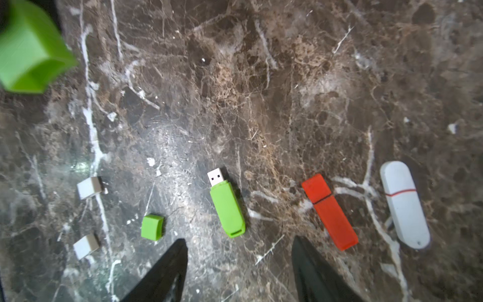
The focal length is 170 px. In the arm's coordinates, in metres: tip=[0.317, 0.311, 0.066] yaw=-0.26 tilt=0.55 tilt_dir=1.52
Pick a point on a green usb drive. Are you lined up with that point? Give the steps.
Green usb drive: pixel (227, 206)
Spot straight below the gripper: (249, 216)
Gap right in the picture ~ -0.019 m
Gap up in the picture ~ 0.009 m
Picture right, in the arm's axes = (cos(yaw), sin(yaw)) = (cos(-0.26), sin(-0.26)) = (0.966, -0.257)
Picture up, in the arm's axes = (-sin(yaw), cos(yaw)) = (0.257, 0.966)
Move = gap right * picture right + gap up * picture up = -0.019 * (0.966, -0.257) + 0.009 * (0.257, 0.966) = (-0.016, 0.014) m
Target = tip + move = (0.317, 0.311) + (-0.016, 0.014) = (0.301, 0.325) m
Length of the move = sqrt((-0.016)**2 + 0.014**2) = 0.021 m
Lined up (within 0.02 m)? 0.021 >= 0.02, so no
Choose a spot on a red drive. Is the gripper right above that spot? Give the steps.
Red drive: pixel (337, 225)
Spot straight below the gripper: (249, 216)
Gap right in the picture ~ 0.068 m
Gap up in the picture ~ 0.000 m
Picture right, in the arm's axes = (cos(yaw), sin(yaw)) = (cos(-0.26), sin(-0.26)) = (0.966, -0.257)
Picture up, in the arm's axes = (-sin(yaw), cos(yaw)) = (0.257, 0.966)
Move = gap right * picture right + gap up * picture up = 0.068 * (0.966, -0.257) + 0.000 * (0.257, 0.966) = (0.066, -0.017) m
Target = tip + move = (0.317, 0.311) + (0.066, -0.017) = (0.383, 0.294) m
Length of the move = sqrt(0.066**2 + (-0.017)**2) = 0.068 m
Lined up (within 0.02 m)? 0.068 >= 0.02, so no
